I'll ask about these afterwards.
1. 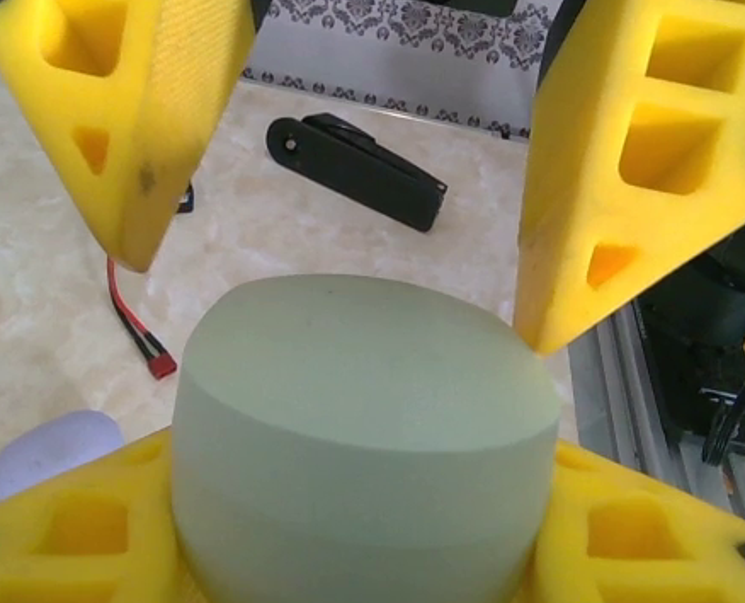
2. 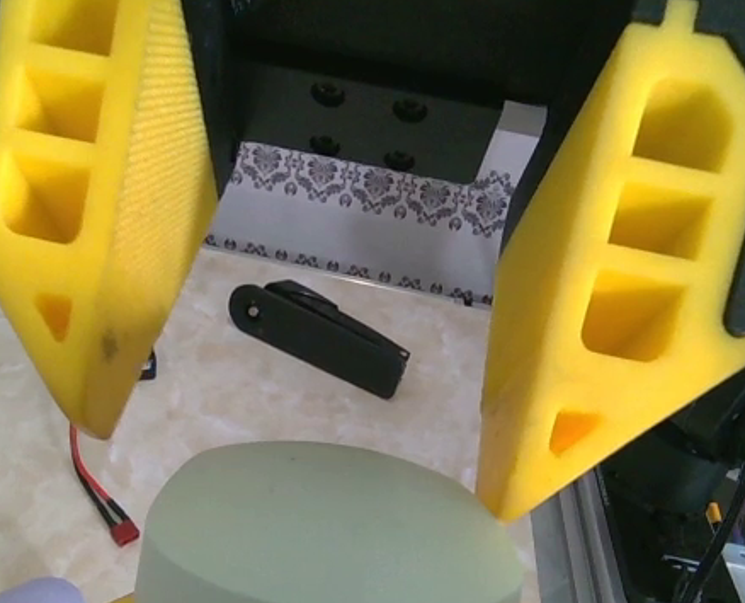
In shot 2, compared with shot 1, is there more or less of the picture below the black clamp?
Less

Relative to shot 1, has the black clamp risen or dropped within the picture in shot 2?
Dropped

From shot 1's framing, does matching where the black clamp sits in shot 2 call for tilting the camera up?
Yes

